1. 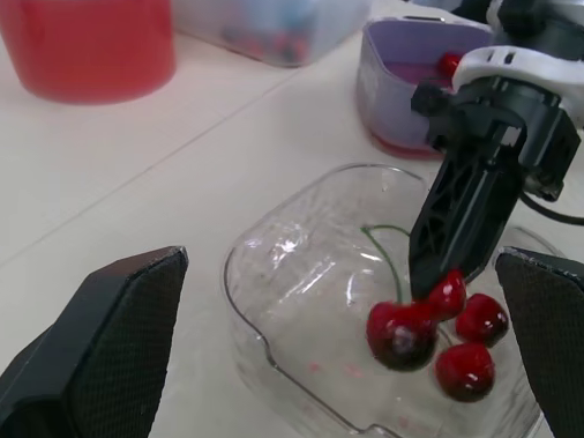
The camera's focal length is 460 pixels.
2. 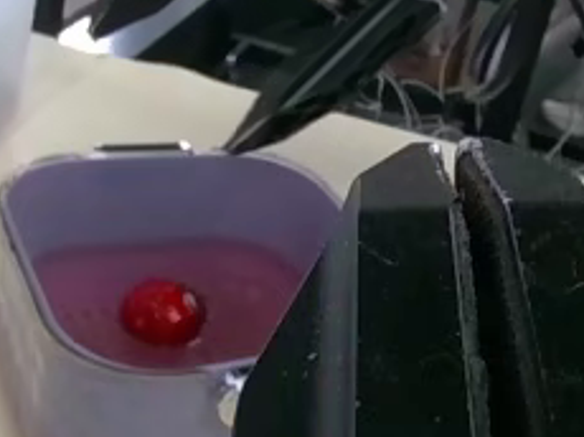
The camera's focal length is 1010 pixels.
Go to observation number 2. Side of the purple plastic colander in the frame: left.
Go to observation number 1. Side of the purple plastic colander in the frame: right.
